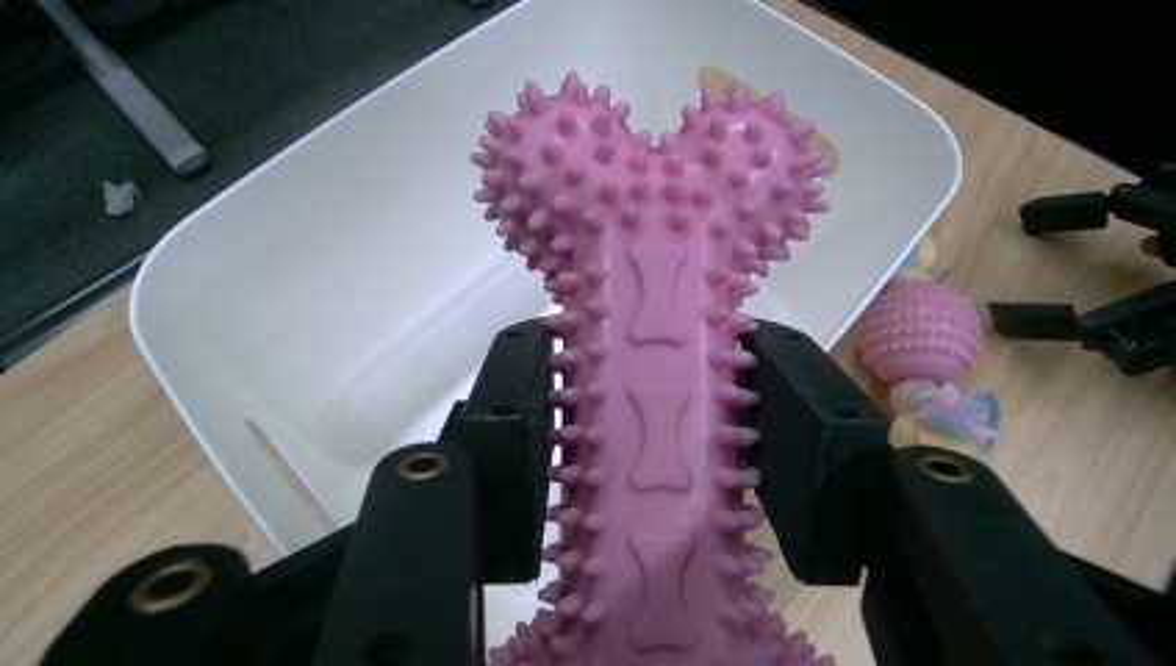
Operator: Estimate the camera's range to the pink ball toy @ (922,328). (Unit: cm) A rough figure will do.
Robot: 29 centimetres
